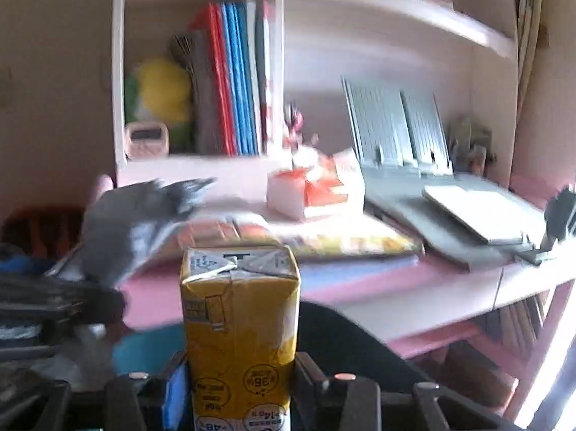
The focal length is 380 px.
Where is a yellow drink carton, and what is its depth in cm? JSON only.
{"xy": [239, 348], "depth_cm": 11.8}
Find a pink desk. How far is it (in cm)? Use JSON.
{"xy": [357, 287], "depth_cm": 41.6}
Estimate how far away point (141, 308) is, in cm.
36.0
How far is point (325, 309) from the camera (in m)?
0.359
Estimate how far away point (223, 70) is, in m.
0.592
